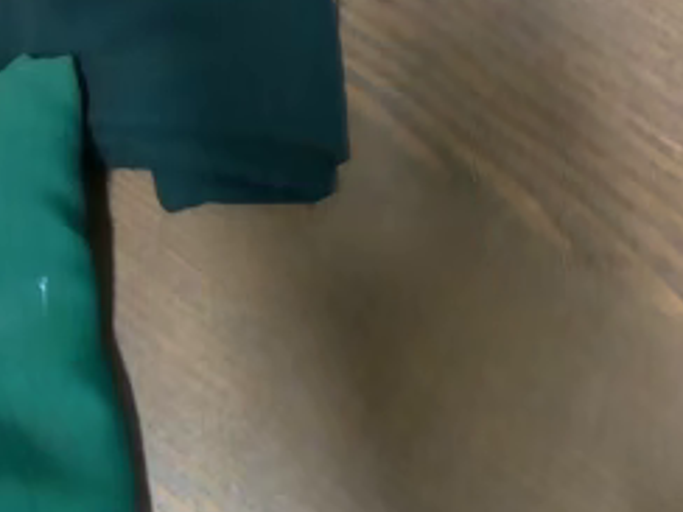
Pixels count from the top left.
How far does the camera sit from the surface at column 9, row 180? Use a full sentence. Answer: As far as I can tell, the surface at column 9, row 180 is 11.8 inches from the camera.
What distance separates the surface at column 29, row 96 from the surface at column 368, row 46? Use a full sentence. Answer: The actual distance between the surface at column 29, row 96 and the surface at column 368, row 46 is close to 5.8 inches.
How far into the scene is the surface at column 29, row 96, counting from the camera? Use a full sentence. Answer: Relative to the camera, the surface at column 29, row 96 sits at a depth of 12.1 inches.
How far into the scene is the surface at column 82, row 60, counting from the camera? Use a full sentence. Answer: The depth of the surface at column 82, row 60 is 12.6 inches.
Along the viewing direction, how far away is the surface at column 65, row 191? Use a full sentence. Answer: In this image, the depth of the surface at column 65, row 191 is roughly 12.1 inches.
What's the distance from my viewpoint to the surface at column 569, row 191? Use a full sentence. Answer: The surface at column 569, row 191 lies at roughly 15.2 inches from the camera.
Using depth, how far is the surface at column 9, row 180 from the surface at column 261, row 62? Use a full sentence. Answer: The estimated distance from the surface at column 261, row 62 to the surface at column 9, row 180 is 4.0 inches.
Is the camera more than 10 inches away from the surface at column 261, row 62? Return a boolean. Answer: True
